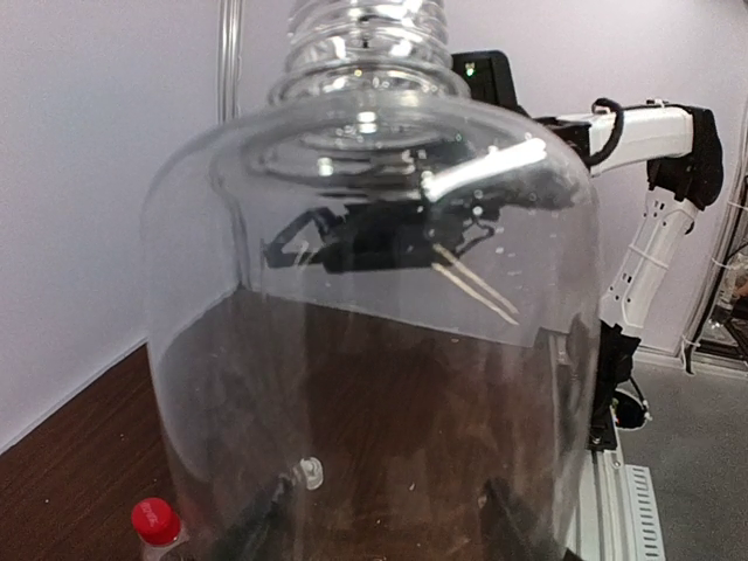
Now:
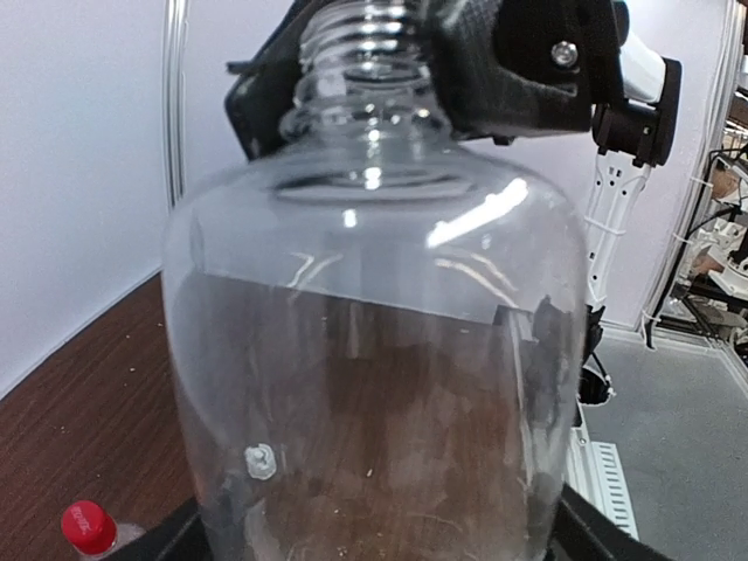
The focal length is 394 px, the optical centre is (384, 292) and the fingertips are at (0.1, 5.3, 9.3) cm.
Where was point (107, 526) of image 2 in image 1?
[173, 522]
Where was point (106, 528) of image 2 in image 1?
[172, 524]
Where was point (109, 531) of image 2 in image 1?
[173, 526]
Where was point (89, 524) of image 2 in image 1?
[157, 518]
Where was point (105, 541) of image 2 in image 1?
[170, 535]
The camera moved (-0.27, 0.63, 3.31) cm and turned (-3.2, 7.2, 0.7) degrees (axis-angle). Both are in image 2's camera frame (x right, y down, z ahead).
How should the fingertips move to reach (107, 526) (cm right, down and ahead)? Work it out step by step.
Match in image 1: (173, 522)
Lens distortion: too large to triangulate
Depth by eye ≈ 15.8 cm
Right of the camera ≈ -15.7 cm
Down from the camera ≈ 13.3 cm
From the fingertips = (right, down, depth) - fingertips = (-15.7, 13.3, 15.8) - (0.1, 5.3, 9.3) = (-15.8, 8.0, 6.5) cm
Would closing now pinch that exact spot? no
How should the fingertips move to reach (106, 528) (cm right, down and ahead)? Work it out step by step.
Match in image 1: (172, 524)
Lens distortion: too large to triangulate
Depth by eye ≈ 15.7 cm
Right of the camera ≈ -15.7 cm
Down from the camera ≈ 13.4 cm
From the fingertips = (right, down, depth) - fingertips = (-15.7, 13.4, 15.7) - (0.1, 5.3, 9.3) = (-15.8, 8.1, 6.4) cm
Would closing now pinch that exact spot? no
